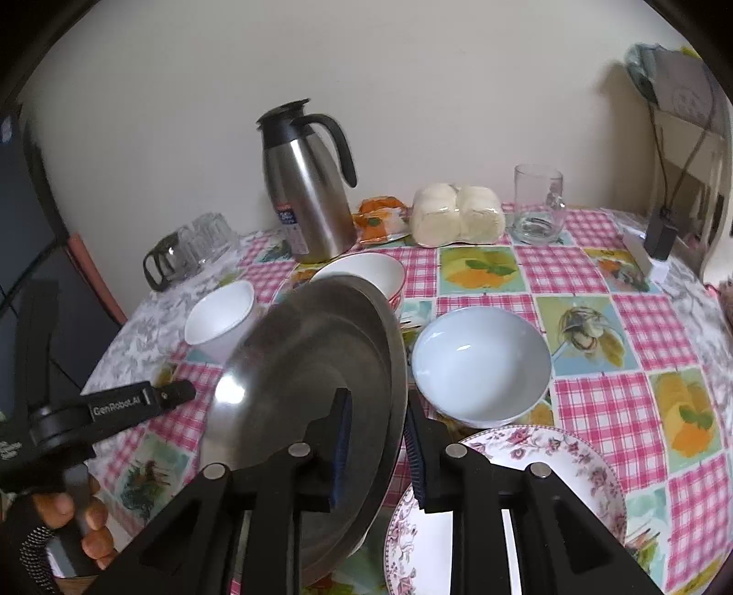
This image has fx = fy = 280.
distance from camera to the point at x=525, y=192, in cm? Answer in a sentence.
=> The point at x=525, y=192 lies at roughly 34.7 cm from the camera.
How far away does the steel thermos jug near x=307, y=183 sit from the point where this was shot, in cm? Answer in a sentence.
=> From the viewpoint of this photo, the steel thermos jug near x=307, y=183 is 38.5 cm away.
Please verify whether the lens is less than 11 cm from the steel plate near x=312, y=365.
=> Nope
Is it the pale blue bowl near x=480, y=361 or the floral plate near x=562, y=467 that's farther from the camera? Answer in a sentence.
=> In terms of distance to the camera, between the pale blue bowl near x=480, y=361 and the floral plate near x=562, y=467 the larger belongs to the pale blue bowl.
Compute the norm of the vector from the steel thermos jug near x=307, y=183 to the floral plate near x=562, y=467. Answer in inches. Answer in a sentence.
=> Measured point to point, the steel thermos jug near x=307, y=183 and the floral plate near x=562, y=467 are 18.4 in apart.
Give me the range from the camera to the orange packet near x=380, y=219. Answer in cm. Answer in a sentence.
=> Relative to the camera, the orange packet near x=380, y=219 sits at a depth of 44.4 cm.
